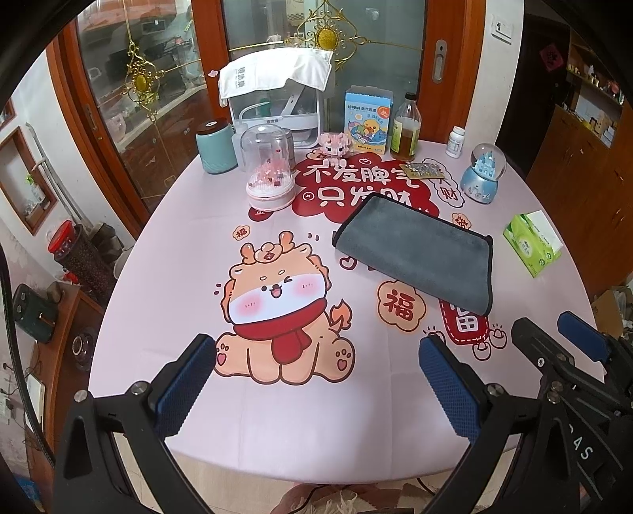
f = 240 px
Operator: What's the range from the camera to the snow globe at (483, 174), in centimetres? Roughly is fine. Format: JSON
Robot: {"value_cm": 46}
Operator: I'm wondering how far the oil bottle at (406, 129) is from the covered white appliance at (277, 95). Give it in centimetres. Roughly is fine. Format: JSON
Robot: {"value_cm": 35}
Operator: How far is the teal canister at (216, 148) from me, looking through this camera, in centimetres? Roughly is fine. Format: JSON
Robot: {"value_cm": 53}
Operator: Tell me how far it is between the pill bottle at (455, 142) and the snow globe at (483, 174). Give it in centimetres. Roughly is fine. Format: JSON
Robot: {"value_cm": 22}
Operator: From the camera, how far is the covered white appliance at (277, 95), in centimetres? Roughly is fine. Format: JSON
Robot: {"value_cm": 52}
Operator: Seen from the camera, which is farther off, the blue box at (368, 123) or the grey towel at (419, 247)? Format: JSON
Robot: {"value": "blue box"}
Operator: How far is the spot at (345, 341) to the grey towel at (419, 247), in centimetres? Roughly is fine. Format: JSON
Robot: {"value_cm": 22}
